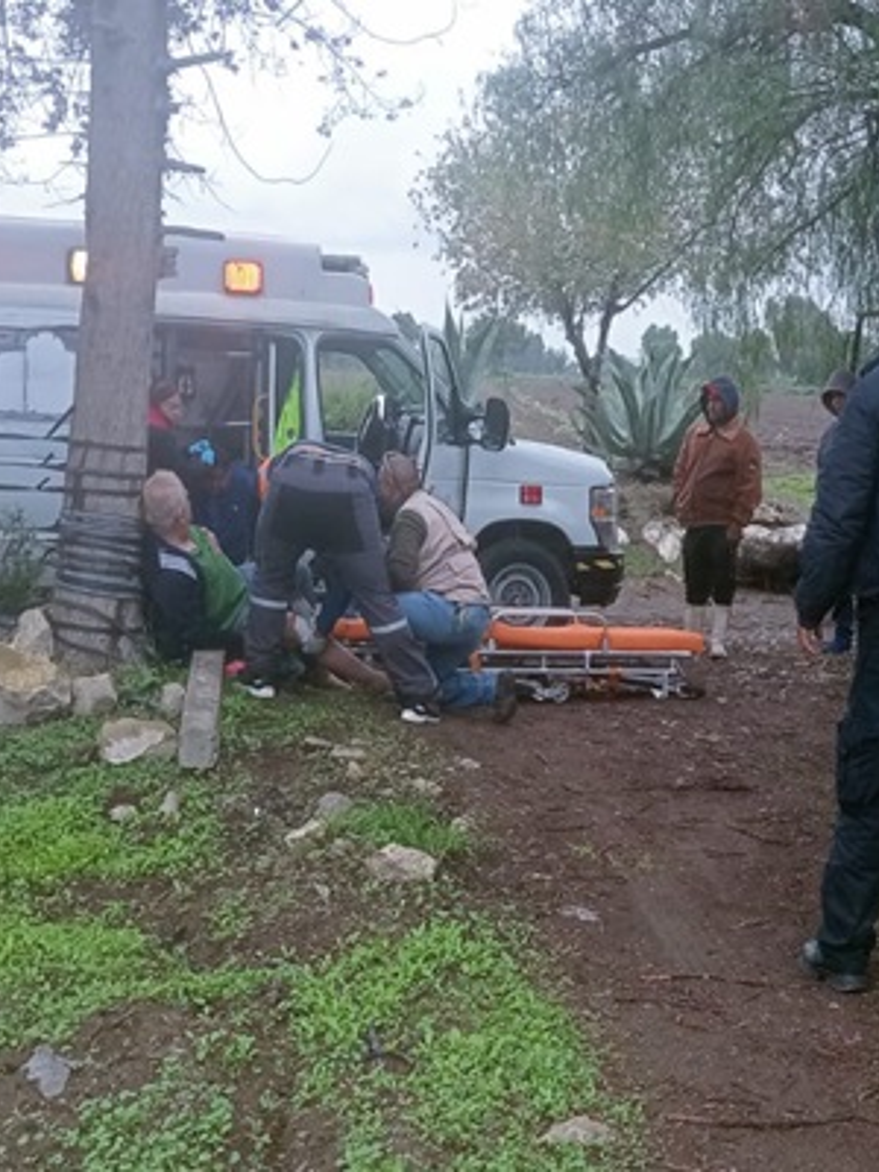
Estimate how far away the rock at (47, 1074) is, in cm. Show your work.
Edges: (28, 1057), (67, 1086)
Actual span ≈ 12.5 cm
Span in the image = √((67 - 28)² + (1086 - 1057)²) = 49 px
Focal length ≈ 1700 px
Depth = focal length · actual span / span in the image = 1700 · 12.5 / 49 = 433.7 cm
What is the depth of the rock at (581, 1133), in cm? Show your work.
Edges: (540, 1137), (613, 1136)
Actual span ≈ 17.2 cm
Span in the image = √((613 - 540)² + (1137 - 1136)²) = 73 px
Depth = focal length · actual span / span in the image = 1700 · 17.2 / 73 = 400.5 cm
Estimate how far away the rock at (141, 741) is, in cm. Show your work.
Edges: (96, 744), (176, 735)
Actual span ≈ 31.3 cm
Span in the image = √((176 - 96)² + (744 - 735)²) = 81 px
Depth = focal length · actual span / span in the image = 1700 · 31.3 / 81 = 656.9 cm
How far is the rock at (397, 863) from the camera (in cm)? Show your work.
Edges: (368, 858), (437, 871)
Actual span ≈ 22.5 cm
Span in the image = √((437 - 368)² + (871 - 858)²) = 70 px
Depth = focal length · actual span / span in the image = 1700 · 22.5 / 70 = 546.4 cm
